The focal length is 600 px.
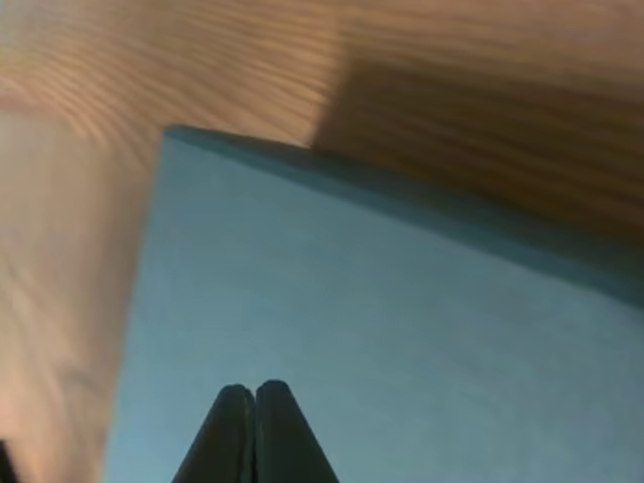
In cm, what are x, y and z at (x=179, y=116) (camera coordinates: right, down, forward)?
(-9.8, -8.6, 39.9)

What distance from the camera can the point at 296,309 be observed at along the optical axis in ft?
0.599

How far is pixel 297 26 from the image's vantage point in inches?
12.35

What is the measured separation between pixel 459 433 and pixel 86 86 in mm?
490

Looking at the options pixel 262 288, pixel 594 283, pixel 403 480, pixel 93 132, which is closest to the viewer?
pixel 594 283

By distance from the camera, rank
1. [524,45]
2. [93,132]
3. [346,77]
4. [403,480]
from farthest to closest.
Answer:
[93,132] > [346,77] > [524,45] > [403,480]

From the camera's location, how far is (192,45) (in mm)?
390

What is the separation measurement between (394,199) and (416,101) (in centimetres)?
10.7

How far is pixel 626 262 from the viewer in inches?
5.74

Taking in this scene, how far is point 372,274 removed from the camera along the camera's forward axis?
16.2 centimetres

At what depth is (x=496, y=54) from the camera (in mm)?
232

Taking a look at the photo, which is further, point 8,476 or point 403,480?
point 8,476

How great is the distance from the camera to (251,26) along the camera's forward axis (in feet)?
1.128

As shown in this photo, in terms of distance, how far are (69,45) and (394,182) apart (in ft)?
1.564

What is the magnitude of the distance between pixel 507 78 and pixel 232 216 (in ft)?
0.371

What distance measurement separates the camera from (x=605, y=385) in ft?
0.395

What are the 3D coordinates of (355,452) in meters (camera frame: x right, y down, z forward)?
(0.008, 0.055, 0.163)

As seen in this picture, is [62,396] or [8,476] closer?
[62,396]

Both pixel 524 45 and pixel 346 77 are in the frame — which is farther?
pixel 346 77

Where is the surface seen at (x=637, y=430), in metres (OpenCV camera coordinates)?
(0.055, 0.033, 0.116)

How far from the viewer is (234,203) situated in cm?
20.8

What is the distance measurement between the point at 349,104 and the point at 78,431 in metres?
0.389

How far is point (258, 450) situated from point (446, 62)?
0.207 metres
